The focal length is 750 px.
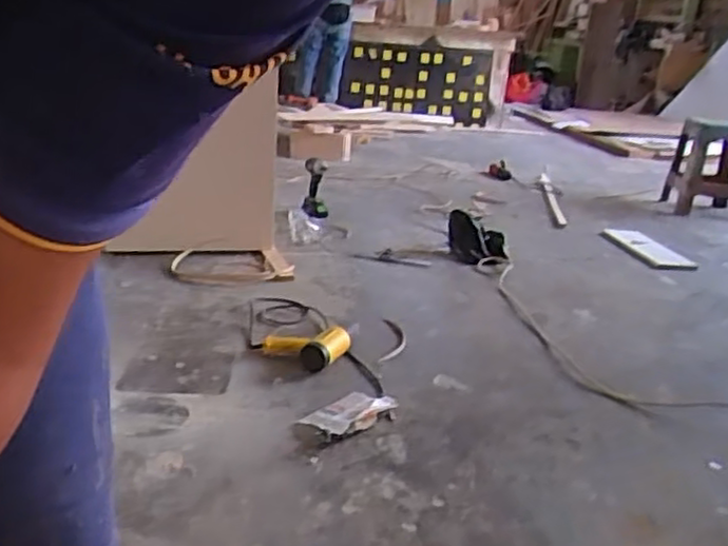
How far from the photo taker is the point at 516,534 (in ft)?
3.982

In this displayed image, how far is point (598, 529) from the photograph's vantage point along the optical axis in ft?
4.093

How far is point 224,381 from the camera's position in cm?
165.3

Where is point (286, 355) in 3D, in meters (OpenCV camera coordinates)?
(-0.182, 0.194, 1.768)

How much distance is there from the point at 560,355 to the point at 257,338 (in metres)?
0.756

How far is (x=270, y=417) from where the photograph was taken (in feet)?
5.003

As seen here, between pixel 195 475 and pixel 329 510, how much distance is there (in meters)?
0.254

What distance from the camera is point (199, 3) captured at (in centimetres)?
22.3

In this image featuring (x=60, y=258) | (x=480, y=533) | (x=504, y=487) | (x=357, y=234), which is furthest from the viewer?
(x=357, y=234)

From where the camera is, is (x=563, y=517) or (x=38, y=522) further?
(x=563, y=517)

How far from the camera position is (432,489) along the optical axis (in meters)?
1.316

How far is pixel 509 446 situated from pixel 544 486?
182 mm

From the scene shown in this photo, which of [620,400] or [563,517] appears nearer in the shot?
[563,517]

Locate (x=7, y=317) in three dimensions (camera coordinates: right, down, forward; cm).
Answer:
(-12.9, 1.6, 27.4)

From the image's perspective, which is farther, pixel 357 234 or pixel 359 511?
pixel 357 234

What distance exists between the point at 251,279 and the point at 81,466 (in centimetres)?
182.1

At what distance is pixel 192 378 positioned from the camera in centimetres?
164.9

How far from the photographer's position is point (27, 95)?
0.226 meters

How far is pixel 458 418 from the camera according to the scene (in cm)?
158.1

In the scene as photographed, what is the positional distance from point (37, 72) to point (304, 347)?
1.543m

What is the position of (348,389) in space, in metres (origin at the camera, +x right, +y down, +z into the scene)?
(-0.033, 0.255, 1.650)

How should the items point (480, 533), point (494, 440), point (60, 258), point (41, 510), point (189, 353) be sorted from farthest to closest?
point (189, 353) → point (494, 440) → point (480, 533) → point (41, 510) → point (60, 258)

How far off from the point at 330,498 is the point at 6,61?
1.162 meters
